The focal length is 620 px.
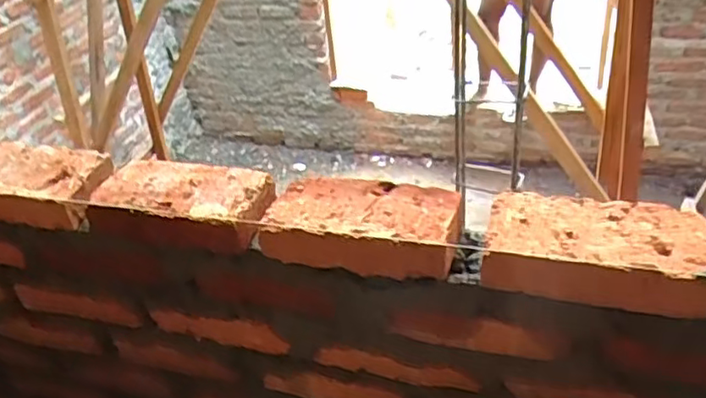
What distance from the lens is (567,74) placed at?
2516 millimetres

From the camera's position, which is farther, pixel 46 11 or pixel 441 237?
pixel 46 11

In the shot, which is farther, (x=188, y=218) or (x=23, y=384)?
(x=23, y=384)

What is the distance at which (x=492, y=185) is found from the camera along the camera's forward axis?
1.405 meters

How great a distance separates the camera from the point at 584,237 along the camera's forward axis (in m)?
0.563

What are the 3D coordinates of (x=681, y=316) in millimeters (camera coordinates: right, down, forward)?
(289, 103, 544)

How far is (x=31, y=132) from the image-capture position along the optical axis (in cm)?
245.4

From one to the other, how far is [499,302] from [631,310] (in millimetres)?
116

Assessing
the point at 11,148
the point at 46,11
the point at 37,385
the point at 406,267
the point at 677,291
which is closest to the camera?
the point at 677,291

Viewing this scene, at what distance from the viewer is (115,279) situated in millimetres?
769

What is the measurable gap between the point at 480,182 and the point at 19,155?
94.6cm

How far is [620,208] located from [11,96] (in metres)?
2.417

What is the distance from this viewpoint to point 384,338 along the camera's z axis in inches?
26.40

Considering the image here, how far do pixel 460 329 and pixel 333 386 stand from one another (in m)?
0.203

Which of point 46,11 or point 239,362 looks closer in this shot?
point 239,362

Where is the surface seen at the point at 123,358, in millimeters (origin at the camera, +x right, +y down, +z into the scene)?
(-321, 223, 865)

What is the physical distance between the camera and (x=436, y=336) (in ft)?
2.129

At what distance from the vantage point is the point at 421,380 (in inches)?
27.50

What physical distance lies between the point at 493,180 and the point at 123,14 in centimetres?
199.3

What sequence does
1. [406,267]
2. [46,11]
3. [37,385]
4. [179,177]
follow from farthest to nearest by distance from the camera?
[46,11] > [37,385] > [179,177] > [406,267]

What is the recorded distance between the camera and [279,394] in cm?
79.3

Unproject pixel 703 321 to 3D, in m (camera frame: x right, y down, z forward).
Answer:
(0.308, 0.108, 0.544)

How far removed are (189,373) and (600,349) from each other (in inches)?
20.60
